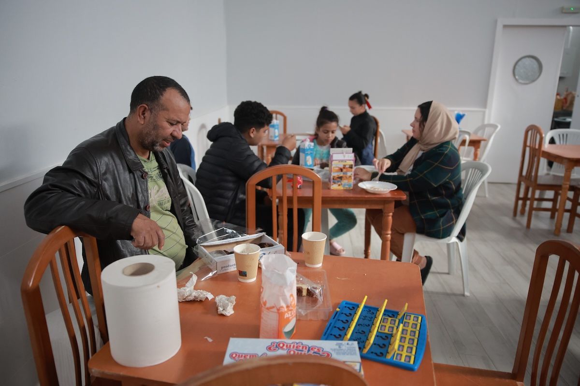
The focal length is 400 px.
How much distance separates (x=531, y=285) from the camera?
1.11 m

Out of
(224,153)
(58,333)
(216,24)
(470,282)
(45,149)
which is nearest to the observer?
(58,333)

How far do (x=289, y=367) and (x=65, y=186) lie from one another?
0.92 metres

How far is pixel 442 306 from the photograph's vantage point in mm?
2357

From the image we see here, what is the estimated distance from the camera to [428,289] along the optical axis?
8.36 ft

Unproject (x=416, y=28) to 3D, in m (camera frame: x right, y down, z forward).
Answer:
(1.58, -2.05, 5.02)

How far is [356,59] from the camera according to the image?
5188 mm

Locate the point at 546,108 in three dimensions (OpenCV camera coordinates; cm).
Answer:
(326, -108, 511)

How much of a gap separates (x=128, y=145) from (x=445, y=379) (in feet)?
4.03

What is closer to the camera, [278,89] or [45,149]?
[45,149]

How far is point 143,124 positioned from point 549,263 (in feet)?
9.50

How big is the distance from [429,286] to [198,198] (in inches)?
62.3

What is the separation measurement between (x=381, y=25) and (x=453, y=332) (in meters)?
4.10

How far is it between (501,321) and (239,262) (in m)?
1.77

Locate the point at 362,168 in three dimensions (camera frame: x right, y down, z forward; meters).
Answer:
(0.46, -0.16, 2.54)

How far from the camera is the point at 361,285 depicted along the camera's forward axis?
3.72 ft

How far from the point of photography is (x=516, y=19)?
486 cm

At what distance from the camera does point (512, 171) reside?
534 cm

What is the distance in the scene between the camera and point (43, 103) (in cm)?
149

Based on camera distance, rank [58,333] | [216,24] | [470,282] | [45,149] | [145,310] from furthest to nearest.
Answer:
[216,24]
[470,282]
[45,149]
[58,333]
[145,310]

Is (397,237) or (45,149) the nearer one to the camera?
(45,149)

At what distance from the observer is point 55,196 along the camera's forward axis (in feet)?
3.56

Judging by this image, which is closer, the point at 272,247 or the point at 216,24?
the point at 272,247
